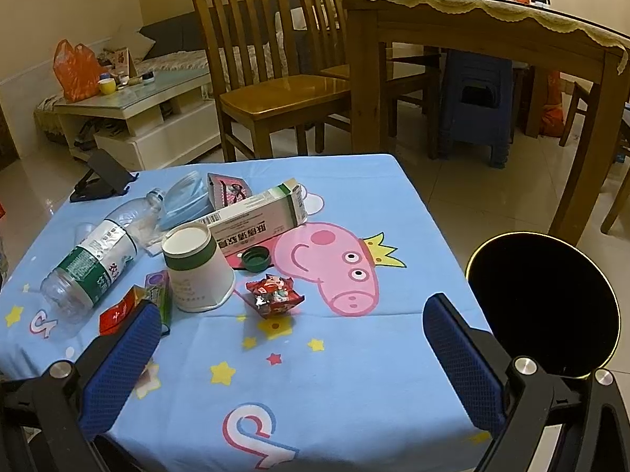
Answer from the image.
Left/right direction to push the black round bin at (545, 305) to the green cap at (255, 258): left.
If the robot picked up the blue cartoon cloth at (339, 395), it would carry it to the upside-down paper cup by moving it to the left in the frame.
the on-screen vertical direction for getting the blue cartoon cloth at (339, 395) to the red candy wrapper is up
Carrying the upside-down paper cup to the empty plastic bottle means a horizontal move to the left in the frame.
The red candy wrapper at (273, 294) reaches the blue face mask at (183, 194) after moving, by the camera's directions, 0.13 m left, 0.09 m up and 0.14 m forward.
